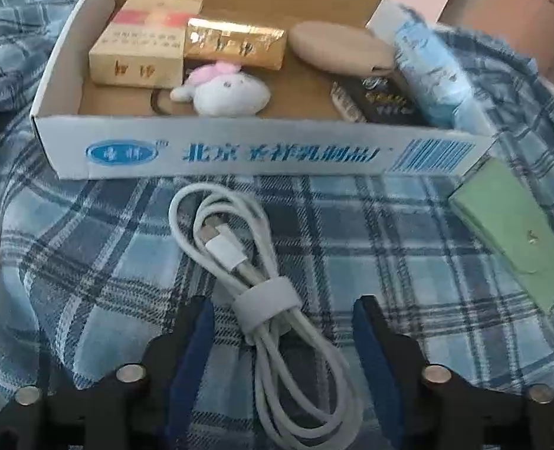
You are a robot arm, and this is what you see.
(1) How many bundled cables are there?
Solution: There is one bundled cable.
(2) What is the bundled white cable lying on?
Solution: A plaid cloth
(3) Depth reading at the surface at 399,0 in m? Number only.
Solution: 1.030
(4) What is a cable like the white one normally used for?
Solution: It is normally used for charging or connecting electronic devices.
